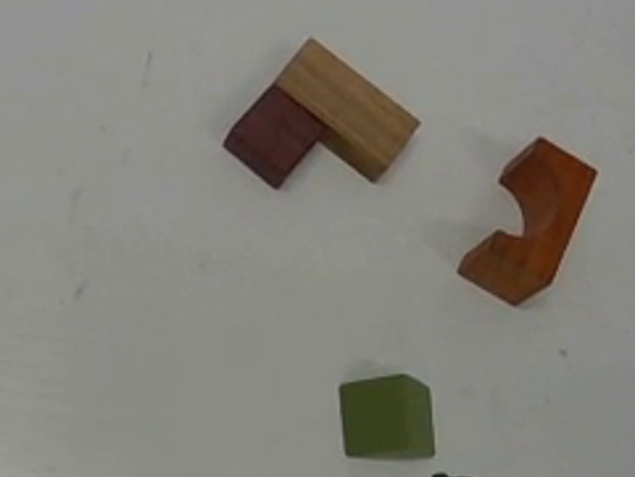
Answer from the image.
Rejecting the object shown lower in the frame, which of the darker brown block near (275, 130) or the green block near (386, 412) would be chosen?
the darker brown block
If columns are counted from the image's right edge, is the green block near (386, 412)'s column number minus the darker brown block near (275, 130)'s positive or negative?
negative
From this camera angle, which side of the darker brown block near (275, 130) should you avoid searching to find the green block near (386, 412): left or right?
left
